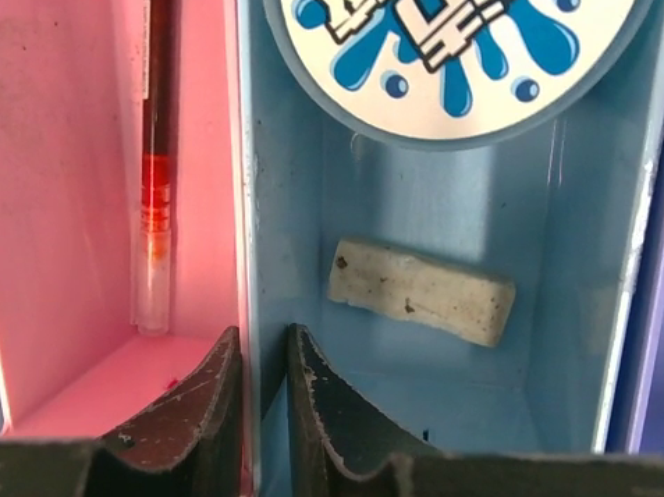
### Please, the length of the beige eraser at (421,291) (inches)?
2.2 inches

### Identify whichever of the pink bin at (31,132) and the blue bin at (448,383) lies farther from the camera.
the blue bin

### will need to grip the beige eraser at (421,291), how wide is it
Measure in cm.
2.1 centimetres

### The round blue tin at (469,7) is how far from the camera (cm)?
9.5 centimetres

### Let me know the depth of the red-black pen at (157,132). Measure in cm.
17.8 centimetres

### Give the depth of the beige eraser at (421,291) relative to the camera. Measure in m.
0.171 metres

